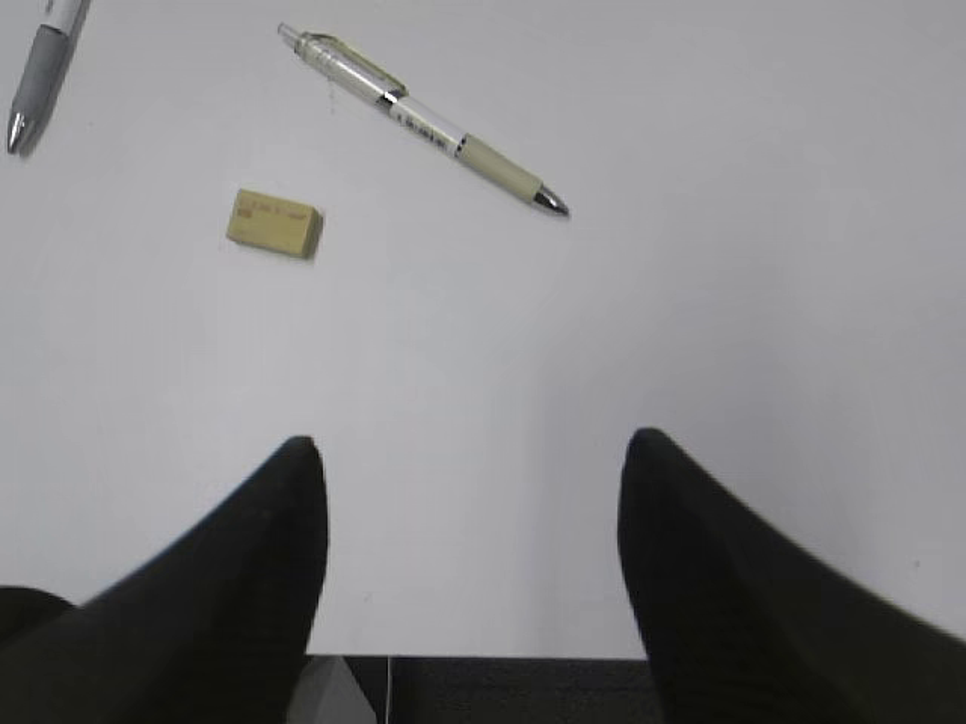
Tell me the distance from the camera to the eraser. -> 30.5 centimeters.
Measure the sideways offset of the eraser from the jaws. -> Left 8.1 centimeters.
